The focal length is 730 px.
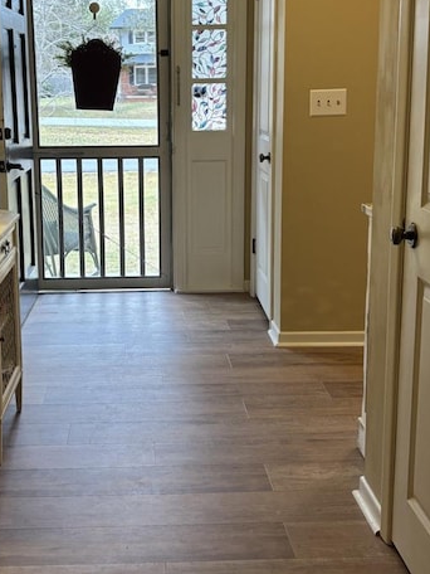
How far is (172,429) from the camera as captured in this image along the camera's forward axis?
280 centimetres

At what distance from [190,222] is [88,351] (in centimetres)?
125

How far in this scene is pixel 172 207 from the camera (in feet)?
14.7

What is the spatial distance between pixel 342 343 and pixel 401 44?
2.08m

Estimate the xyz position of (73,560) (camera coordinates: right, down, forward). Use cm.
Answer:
(-40, 75, 206)

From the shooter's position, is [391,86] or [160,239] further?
[160,239]

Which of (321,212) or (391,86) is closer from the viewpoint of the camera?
(391,86)

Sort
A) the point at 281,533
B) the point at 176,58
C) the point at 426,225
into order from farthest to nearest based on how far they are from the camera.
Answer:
1. the point at 176,58
2. the point at 281,533
3. the point at 426,225

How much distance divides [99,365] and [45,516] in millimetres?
1203

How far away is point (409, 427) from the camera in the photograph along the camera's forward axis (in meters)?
2.00

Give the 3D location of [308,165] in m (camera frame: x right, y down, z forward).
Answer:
(0.45, -0.59, 3.57)

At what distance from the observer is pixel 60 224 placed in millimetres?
4617

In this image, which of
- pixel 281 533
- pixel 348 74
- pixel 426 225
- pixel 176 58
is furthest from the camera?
pixel 176 58

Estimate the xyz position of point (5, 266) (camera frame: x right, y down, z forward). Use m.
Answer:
(-0.77, -0.08, 2.61)

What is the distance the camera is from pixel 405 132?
193 cm

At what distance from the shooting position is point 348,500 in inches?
94.5

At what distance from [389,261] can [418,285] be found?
0.20 meters

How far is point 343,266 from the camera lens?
3.72 meters

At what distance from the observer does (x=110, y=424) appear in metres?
2.83

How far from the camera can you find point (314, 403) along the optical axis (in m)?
3.08

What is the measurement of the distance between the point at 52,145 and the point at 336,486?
2850 millimetres

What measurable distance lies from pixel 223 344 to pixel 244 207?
1.11 meters

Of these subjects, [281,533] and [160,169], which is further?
[160,169]
